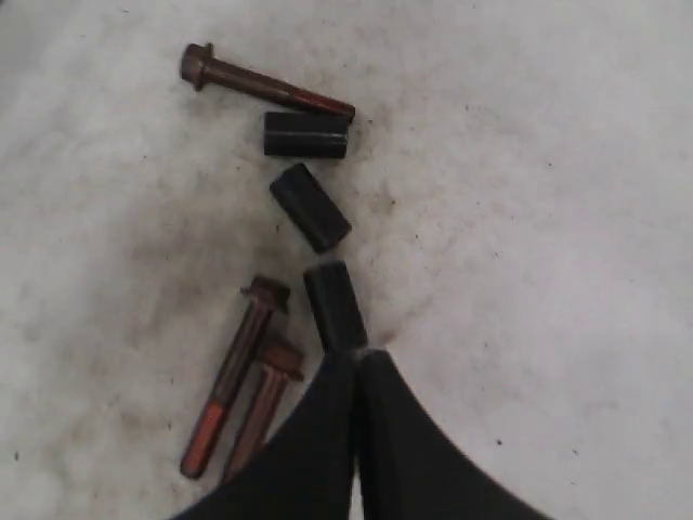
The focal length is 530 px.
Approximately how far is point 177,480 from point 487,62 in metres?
0.212

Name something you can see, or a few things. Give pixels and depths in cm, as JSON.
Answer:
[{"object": "sleeve", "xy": [305, 134], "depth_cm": 20.8}]

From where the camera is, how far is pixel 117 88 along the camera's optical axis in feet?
0.708

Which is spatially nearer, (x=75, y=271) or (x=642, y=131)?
(x=75, y=271)

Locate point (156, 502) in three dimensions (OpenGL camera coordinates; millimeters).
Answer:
(-68, -95, -192)

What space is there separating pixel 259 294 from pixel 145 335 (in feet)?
0.151

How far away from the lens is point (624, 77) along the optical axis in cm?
24.8

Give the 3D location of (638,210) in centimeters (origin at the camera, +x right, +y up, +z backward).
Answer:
(12.7, 1.1, -23.6)

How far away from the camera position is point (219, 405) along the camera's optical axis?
0.625ft

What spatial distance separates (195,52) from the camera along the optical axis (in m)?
0.210

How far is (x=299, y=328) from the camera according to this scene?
0.684 ft

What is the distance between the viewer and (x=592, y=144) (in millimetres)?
239

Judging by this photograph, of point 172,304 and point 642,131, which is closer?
point 172,304

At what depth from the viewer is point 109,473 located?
0.192 m

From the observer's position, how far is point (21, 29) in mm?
215

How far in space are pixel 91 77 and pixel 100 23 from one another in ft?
0.078

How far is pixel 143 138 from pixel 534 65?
172mm
